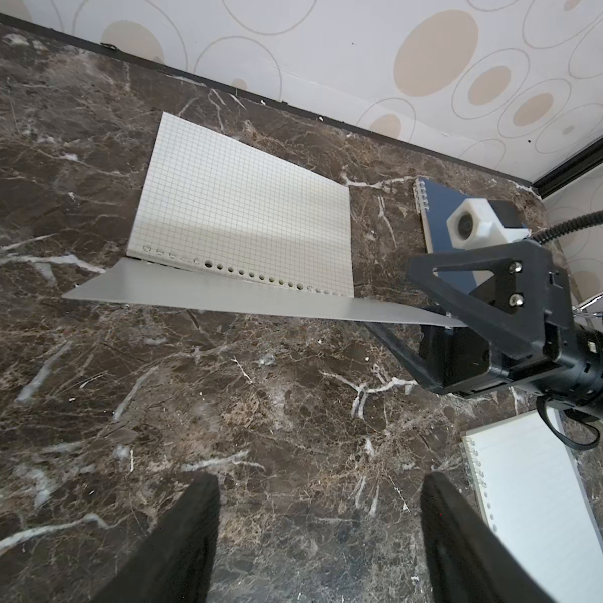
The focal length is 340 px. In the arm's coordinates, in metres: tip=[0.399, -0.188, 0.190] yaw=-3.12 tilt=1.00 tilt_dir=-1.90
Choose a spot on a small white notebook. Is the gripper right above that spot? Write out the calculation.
Small white notebook: pixel (239, 214)
Going straight down, the gripper lands at: (199, 481)
Offset right in the image ≈ 0.006 m
Offset up in the image ≈ 0.215 m
Image right, in the arm's axes = (cos(yaw), sin(yaw)) = (cos(-3.12), sin(-3.12)) = (-1.000, -0.022)
Image up, in the arm's axes = (-sin(yaw), cos(yaw)) = (0.022, -1.000)
Move = offset right × image right + offset up × image up = 0.006 × (-1.000, -0.022) + 0.215 × (0.022, -1.000) = (-0.001, -0.215) m
Target = tip + move = (0.399, -0.188) + (-0.001, -0.215) = (0.398, -0.403) m
Distance to move = √((-0.001)² + (-0.215)²) = 0.215 m
Lined up (within 0.02 m)? 0.215 ≥ 0.02, so no
